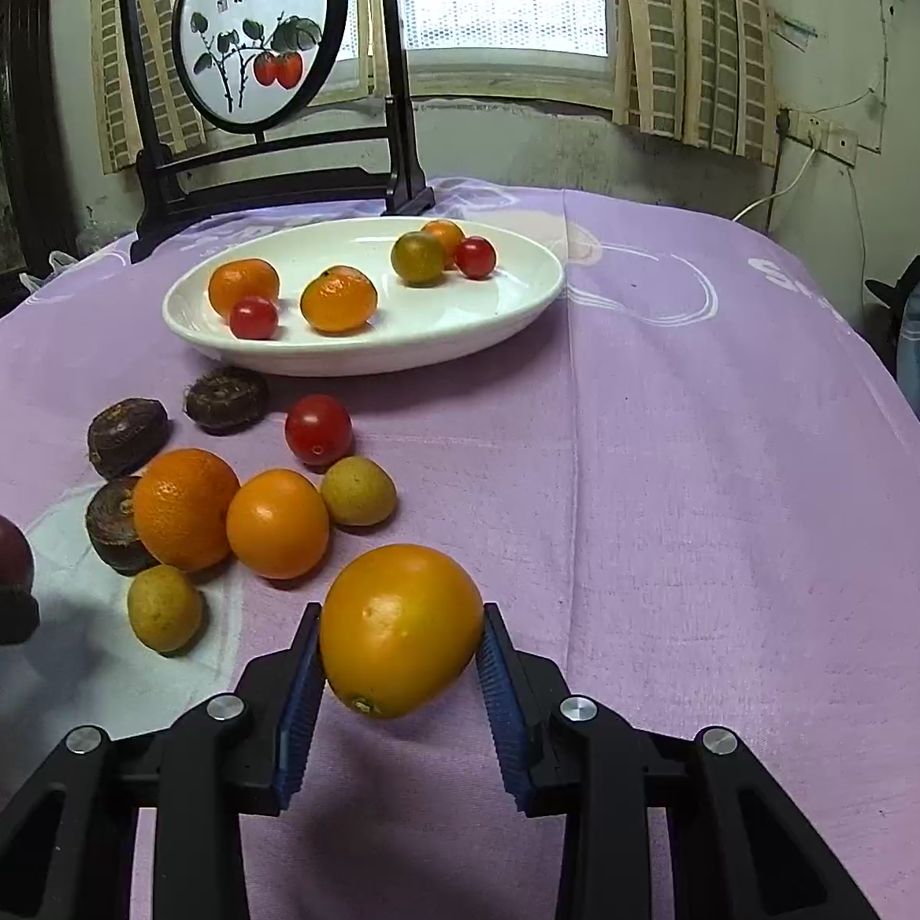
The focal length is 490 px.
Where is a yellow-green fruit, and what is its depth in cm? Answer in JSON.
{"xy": [359, 495], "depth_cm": 16.9}
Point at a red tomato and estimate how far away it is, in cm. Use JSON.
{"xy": [320, 428], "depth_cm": 19.4}
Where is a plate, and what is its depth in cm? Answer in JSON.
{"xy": [429, 339], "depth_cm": 20.0}
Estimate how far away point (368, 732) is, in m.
0.128
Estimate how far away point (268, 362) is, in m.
0.212
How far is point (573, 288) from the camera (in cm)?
29.7
